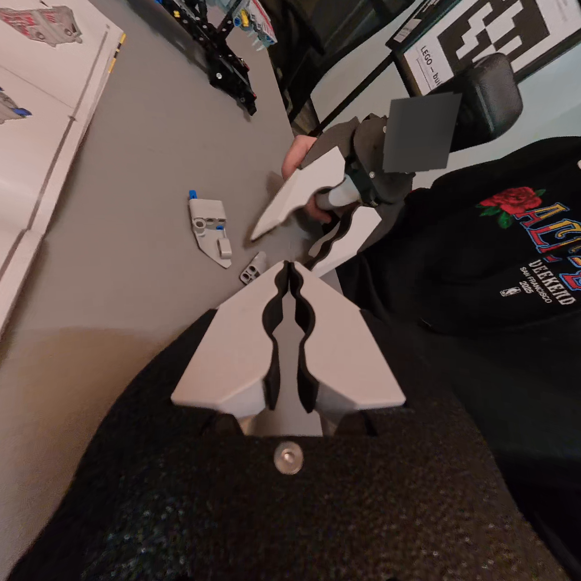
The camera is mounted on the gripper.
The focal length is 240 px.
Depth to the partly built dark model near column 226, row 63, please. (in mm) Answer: The distance between the lens and the partly built dark model near column 226, row 63 is 247 millimetres.
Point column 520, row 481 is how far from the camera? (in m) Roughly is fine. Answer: Relative to the camera, point column 520, row 481 sits at a depth of 0.23 metres.
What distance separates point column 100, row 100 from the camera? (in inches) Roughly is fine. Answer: In camera coordinates, point column 100, row 100 has a depth of 6 inches.
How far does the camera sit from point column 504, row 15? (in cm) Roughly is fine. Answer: In this image, the depth of point column 504, row 15 is roughly 51 centimetres.
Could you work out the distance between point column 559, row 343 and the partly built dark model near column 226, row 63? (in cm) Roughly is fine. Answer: The Euclidean distance from point column 559, row 343 to the partly built dark model near column 226, row 63 measures 43 centimetres.
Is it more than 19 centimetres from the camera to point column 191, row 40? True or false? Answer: True.
